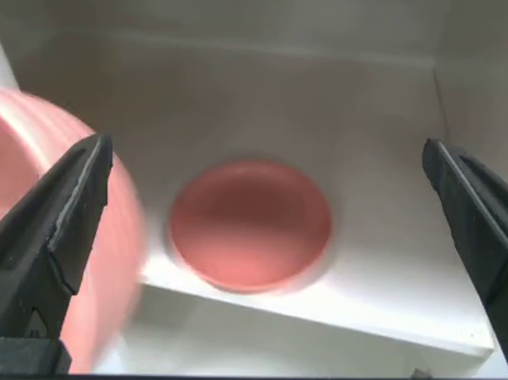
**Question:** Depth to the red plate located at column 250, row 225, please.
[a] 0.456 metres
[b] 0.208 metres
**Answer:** a

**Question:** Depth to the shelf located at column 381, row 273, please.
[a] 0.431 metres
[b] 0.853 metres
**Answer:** a

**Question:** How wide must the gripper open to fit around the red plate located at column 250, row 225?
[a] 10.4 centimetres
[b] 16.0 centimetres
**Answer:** b

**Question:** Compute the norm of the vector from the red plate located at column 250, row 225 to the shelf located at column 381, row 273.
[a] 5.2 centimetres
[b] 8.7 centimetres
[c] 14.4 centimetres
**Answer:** c

